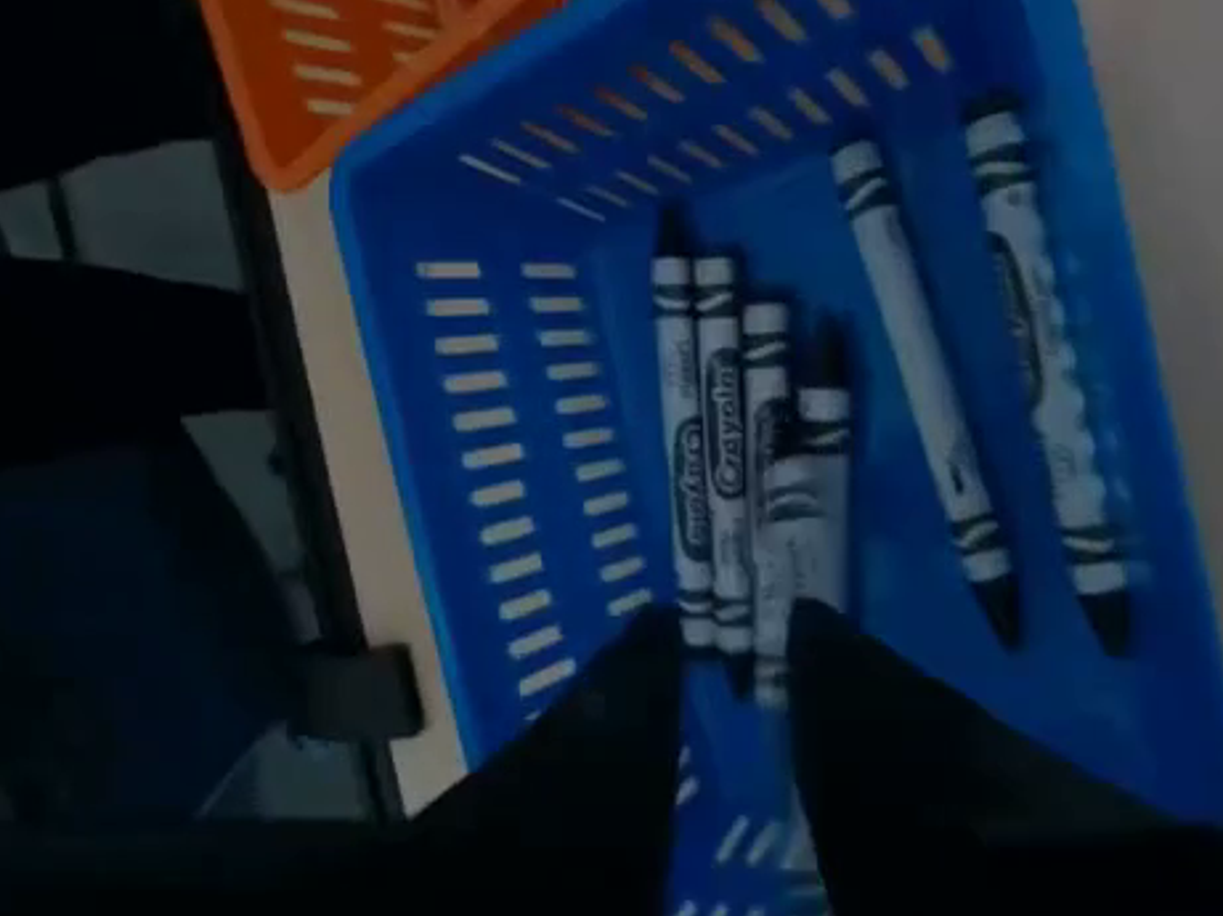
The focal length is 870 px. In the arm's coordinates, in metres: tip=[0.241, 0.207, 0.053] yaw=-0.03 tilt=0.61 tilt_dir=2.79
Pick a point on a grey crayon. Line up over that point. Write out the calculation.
Grey crayon: pixel (786, 540)
Where the gripper would land: (897, 531)
Offset right in the image ~ -0.018 m
Offset up in the image ~ -0.003 m
Image right, in the arm's axes = (cos(yaw), sin(yaw)) = (cos(-0.03), sin(-0.03)) = (1.000, -0.030)
Image up, in the arm's axes = (-sin(yaw), cos(yaw)) = (0.030, 1.000)
Move = offset right * image right + offset up * image up = -0.018 * (1.000, -0.030) + (-0.003) * (0.030, 1.000) = (-0.018, -0.002) m
Target = tip + move = (0.241, 0.207) + (-0.018, -0.002) = (0.223, 0.205) m
Length of the move = sqrt((-0.018)**2 + (-0.002)**2) = 0.018 m
Lined up already (within 0.02 m)? 0.018 < 0.02, so yes
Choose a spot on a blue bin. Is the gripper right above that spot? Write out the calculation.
Blue bin: pixel (1139, 529)
Where the gripper would land: (897, 531)
Offset right in the image ~ 0.043 m
Offset up in the image ~ 0.016 m
Image right, in the arm's axes = (cos(yaw), sin(yaw)) = (cos(-0.03), sin(-0.03)) = (1.000, -0.030)
Image up, in the arm's axes = (-sin(yaw), cos(yaw)) = (0.030, 1.000)
Move = offset right * image right + offset up * image up = 0.043 * (1.000, -0.030) + 0.016 * (0.030, 1.000) = (0.043, 0.015) m
Target = tip + move = (0.241, 0.207) + (0.043, 0.015) = (0.284, 0.222) m
Length of the move = sqrt(0.043**2 + 0.015**2) = 0.046 m
Lined up (within 0.02 m)? 0.046 >= 0.02, so no
